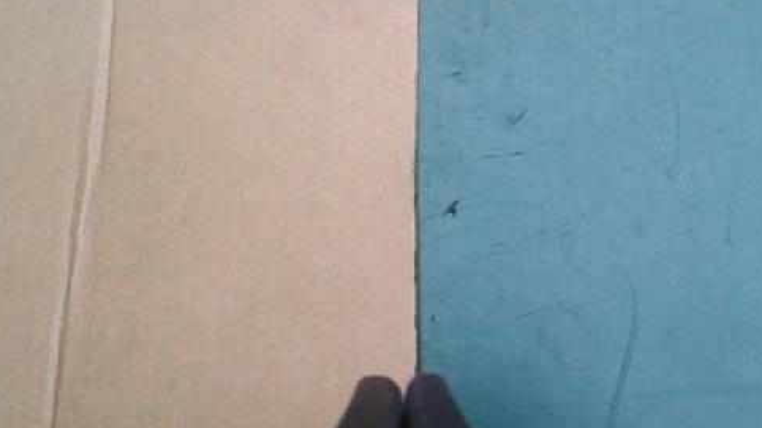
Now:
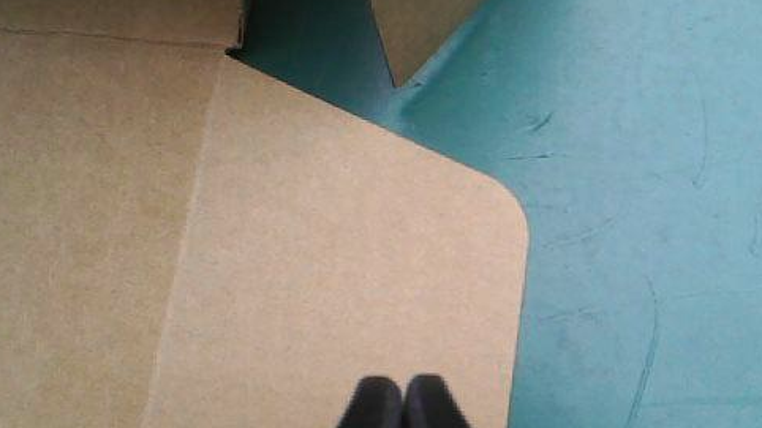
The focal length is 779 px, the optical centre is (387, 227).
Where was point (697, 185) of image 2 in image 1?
[671, 177]
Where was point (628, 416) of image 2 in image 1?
[610, 409]
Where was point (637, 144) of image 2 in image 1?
[611, 138]
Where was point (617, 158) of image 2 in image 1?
[591, 153]
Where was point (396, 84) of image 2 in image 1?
moved
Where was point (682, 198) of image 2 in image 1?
[656, 190]
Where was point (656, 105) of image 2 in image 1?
[628, 98]
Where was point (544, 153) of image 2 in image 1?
[519, 151]
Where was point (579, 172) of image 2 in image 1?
[554, 168]
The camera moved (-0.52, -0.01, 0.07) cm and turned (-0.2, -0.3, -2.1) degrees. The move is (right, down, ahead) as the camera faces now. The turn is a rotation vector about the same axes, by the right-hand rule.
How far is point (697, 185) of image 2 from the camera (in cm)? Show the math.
Same point in image 1: (671, 177)
Lens distortion: small
Corrected for the turn = (671, 177) rotated by (0.2, 0.3, 2.1) degrees = (677, 185)
Disparity in x = 677 - 697 = -20 px
Pixels from centre = 677 - 387 = 290 px
Depth = (focal length * move right - pixels from centre * move ahead) / disparity = (779 * (-0.52) - 290 * 0.07) / (-20) = (-405.08 - 20.3) / (-20) = -425.38 / (-20) = 21.3 cm
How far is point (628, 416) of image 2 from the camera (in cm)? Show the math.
Same point in image 1: (610, 409)
Lens distortion: small
Corrected for the turn = (610, 409) rotated by (0.2, 0.3, 2.1) degrees = (607, 415)
Disparity in x = 607 - 628 = -21 px
Pixels from centre = 607 - 387 = 220 px
Depth = (focal length * move right - pixels from centre * move ahead) / disparity = (779 * (-0.52) - 220 * 0.07) / (-21) = (-405.08 - 15.4) / (-21) = -420.48 / (-21) = 20.0 cm
